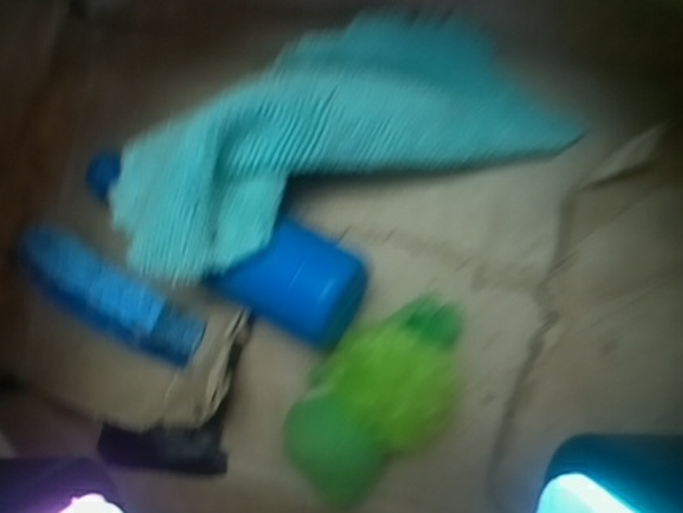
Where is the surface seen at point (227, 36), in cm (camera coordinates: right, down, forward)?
(-4.5, -8.8, 21.4)

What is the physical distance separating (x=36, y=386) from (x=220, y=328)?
8.1cm

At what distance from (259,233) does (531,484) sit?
12.6 cm

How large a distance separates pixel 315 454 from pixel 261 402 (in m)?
0.028

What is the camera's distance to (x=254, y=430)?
19.1cm

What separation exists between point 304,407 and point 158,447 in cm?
5.9

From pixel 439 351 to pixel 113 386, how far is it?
125 mm

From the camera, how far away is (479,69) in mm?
200

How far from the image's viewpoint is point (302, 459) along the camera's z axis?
0.607ft

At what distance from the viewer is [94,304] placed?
0.173 m

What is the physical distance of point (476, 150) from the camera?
19.6 centimetres

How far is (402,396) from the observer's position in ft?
0.592

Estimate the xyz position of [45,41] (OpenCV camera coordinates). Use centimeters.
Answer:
(-11.3, -8.4, 19.8)

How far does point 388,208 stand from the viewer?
0.676 feet

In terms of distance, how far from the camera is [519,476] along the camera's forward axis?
18.0 cm

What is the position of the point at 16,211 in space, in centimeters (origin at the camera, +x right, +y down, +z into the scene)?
(-12.7, -1.9, 19.9)

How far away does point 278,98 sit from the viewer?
17.2 cm

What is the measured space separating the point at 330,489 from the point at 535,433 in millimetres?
75
